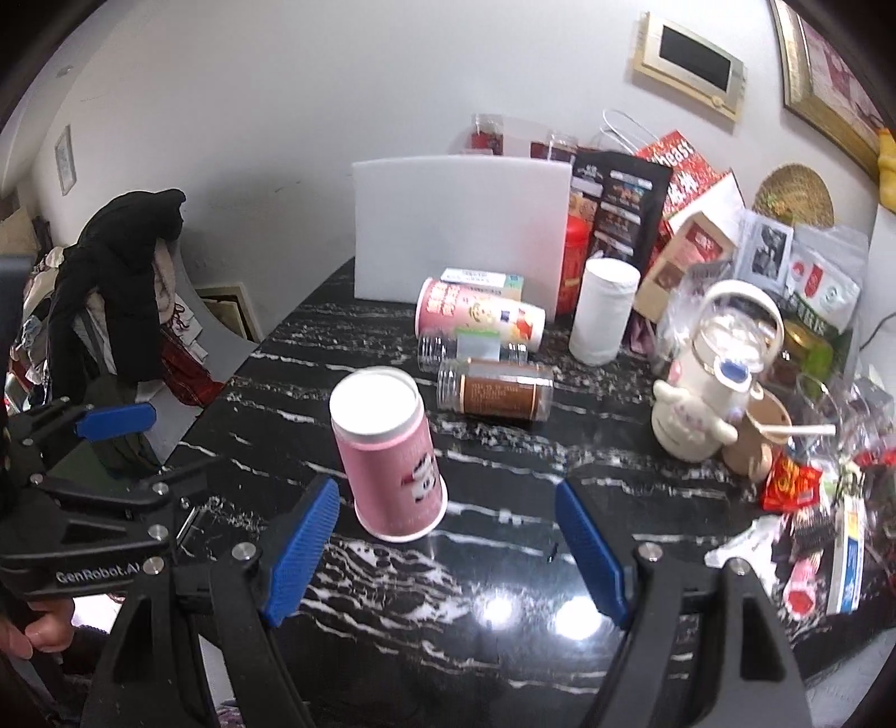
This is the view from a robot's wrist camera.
(1) Tell me how wide the cup near [378, 418] is.
Solution: Something like 2.5 inches.
(2) Give the 3D distance separating the cup near [378, 418] and the white board near [427, 215].
Solution: My estimate is 15.7 inches.
(3) Which object has the greater depth, the white roll near [611, 281] or the cup near [378, 418]?
Solution: The white roll is farther.
(4) What's the z-distance of the white board near [427, 215] from the camera?
Solution: Roughly 19.3 inches from the viewpoint.
